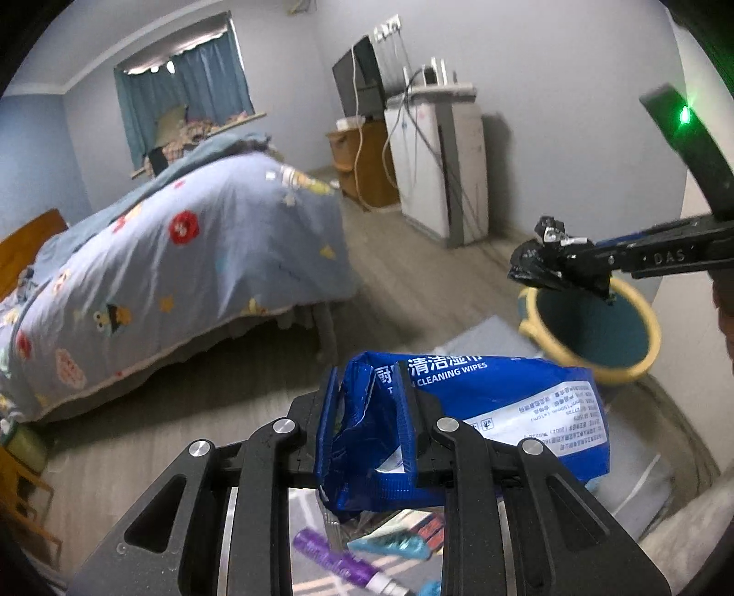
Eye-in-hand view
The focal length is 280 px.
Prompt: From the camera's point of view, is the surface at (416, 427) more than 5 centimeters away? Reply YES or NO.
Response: YES

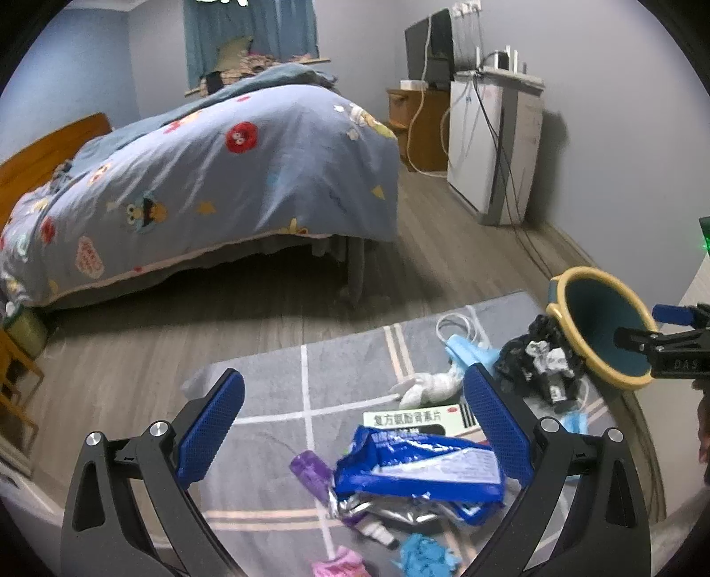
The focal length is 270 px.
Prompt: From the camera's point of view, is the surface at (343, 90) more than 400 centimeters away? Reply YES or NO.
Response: NO

